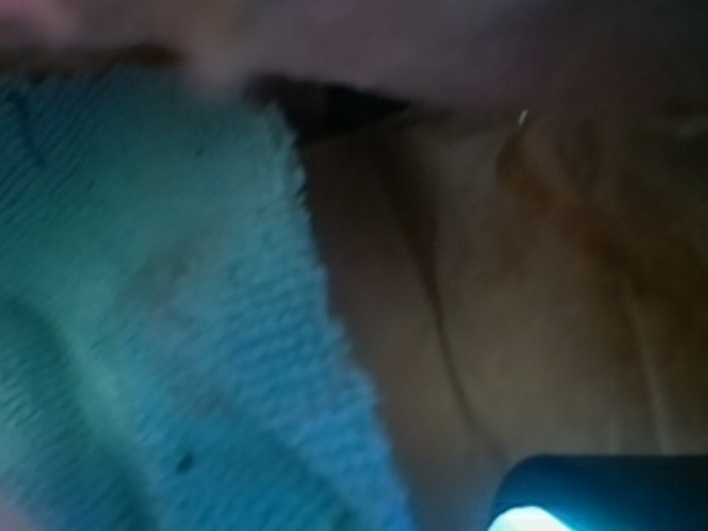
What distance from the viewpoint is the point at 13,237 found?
0.108 meters

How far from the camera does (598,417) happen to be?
4.95 inches

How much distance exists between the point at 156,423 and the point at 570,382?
0.076 m

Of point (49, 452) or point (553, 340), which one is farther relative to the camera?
point (553, 340)

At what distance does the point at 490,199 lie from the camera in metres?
0.127

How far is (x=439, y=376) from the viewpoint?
131 mm

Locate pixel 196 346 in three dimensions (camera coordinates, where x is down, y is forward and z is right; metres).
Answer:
(0.010, 0.083, -0.019)

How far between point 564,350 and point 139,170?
0.263 ft

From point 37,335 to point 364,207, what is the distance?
6.5 cm

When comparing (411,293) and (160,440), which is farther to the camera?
(411,293)

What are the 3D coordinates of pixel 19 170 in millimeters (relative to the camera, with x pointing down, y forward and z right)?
(-17, 108, -56)

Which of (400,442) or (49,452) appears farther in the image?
(400,442)

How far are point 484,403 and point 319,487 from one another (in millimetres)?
56

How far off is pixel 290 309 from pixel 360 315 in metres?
0.049

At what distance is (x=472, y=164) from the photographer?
0.127m

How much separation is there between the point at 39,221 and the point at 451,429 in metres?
0.084

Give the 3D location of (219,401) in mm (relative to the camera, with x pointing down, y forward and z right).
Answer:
(17, 83, -17)

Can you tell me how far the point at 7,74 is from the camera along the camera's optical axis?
106mm

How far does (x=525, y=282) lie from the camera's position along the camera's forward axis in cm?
12.7

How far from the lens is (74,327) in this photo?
0.106 metres

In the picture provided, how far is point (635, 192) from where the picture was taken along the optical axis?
0.337 feet
